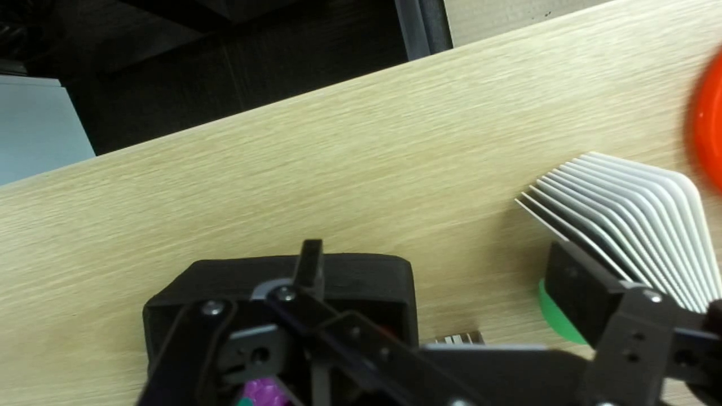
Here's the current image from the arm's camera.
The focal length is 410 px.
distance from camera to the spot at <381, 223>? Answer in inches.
11.9

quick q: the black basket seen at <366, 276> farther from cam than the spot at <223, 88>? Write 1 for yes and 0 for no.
0

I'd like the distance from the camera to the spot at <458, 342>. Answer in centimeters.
30.9

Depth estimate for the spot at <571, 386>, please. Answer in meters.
0.084

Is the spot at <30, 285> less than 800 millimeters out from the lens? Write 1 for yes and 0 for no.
1

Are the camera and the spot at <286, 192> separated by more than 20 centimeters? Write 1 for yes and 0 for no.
1

